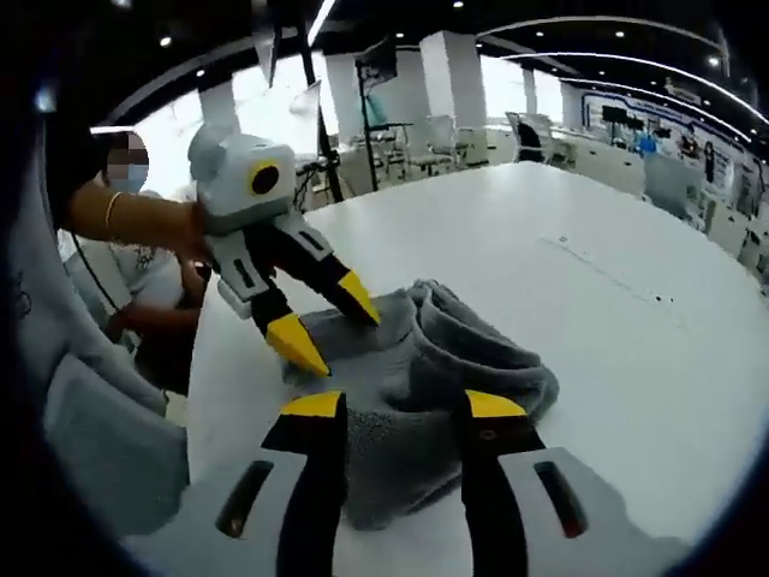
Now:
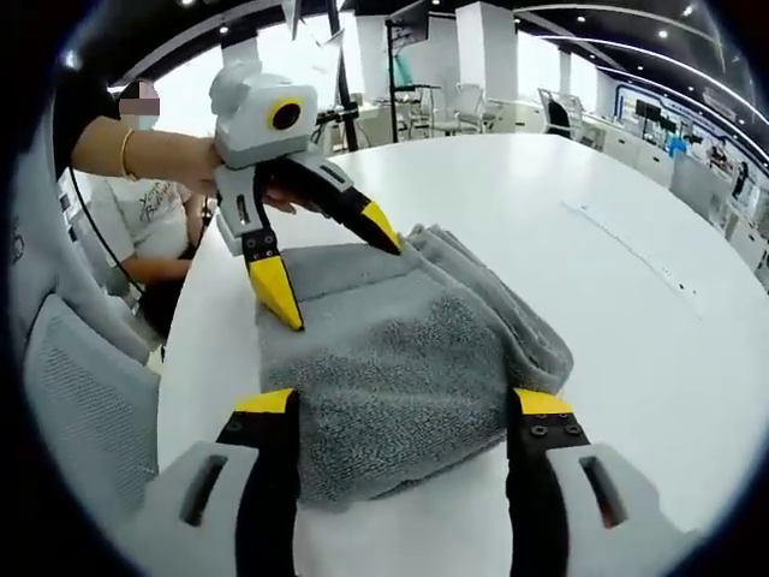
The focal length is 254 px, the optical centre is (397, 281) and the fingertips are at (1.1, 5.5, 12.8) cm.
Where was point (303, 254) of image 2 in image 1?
[311, 316]
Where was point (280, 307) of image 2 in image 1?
[303, 357]
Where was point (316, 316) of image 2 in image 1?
[339, 364]
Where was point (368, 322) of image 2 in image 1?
[381, 371]
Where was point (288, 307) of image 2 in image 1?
[312, 356]
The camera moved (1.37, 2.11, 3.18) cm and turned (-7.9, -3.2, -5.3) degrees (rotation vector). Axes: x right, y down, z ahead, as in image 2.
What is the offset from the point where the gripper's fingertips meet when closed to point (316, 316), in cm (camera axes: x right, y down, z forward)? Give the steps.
Match in image 1: (339, 364)
Lens distortion: small
Corrected for the turn = (339, 364) rotated by (7.9, 3.2, 5.3) degrees = (350, 321)
Parallax in x = 350 - 316 = 34 px
Pixels from centre = 350 - 397 = -47 px
Depth = (focal length * move right - pixels from centre * move ahead) / parallax = (254 * 1.37 - (-47) * 3.18) / 34 = (347.98 - (-149.46)) / 34 = 497.44 / 34 = 14.6 cm
Right of the camera ≈ -4.8 cm
Down from the camera ≈ 2.1 cm
Offset = (right, down, depth) - fingertips = (-4.8, 2.1, 14.6) - (1.1, 5.5, 12.8) = (-5.9, -3.4, 1.8) cm
Would closing now pinch that exact spot? no
